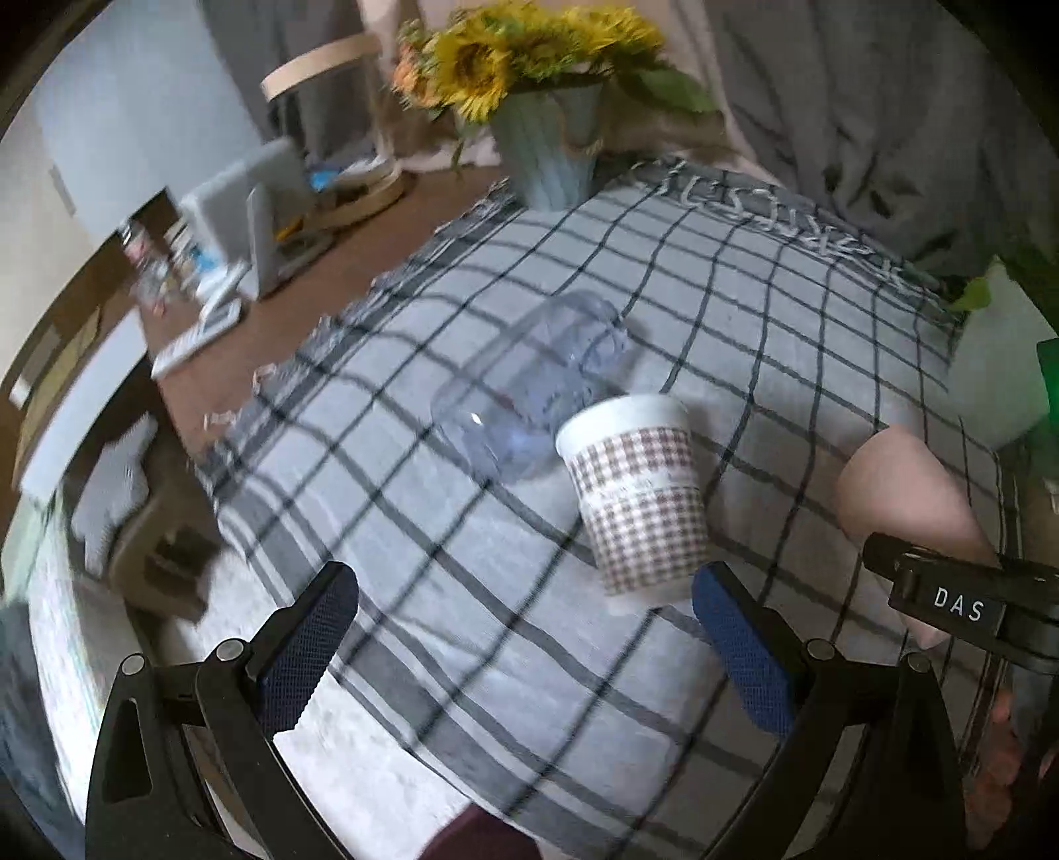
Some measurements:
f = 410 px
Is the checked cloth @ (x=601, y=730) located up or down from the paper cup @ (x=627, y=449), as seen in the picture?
down
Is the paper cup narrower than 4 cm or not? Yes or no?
No
